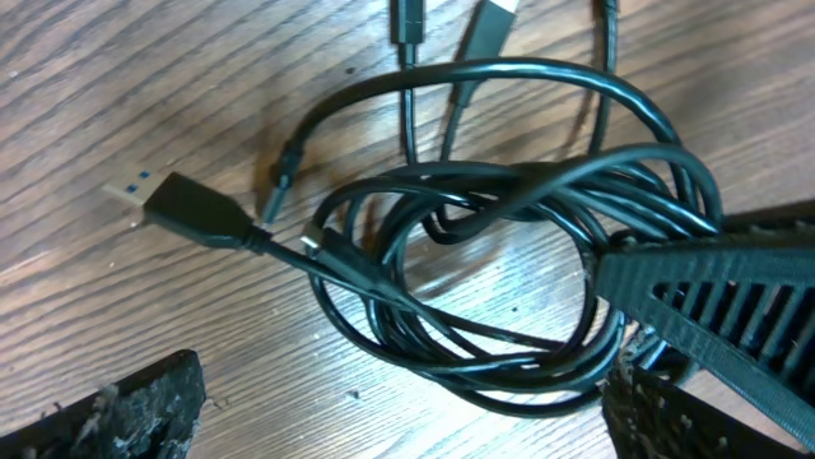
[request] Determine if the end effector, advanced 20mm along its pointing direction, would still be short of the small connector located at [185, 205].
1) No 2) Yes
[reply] 2
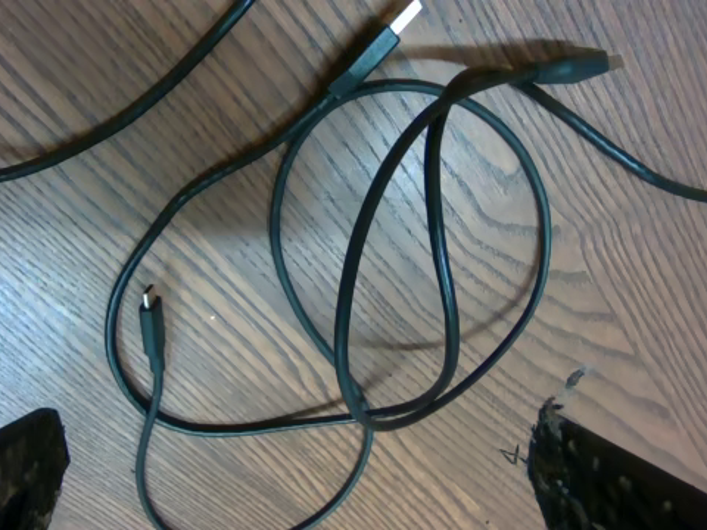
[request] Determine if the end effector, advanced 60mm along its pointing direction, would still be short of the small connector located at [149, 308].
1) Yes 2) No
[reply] 1
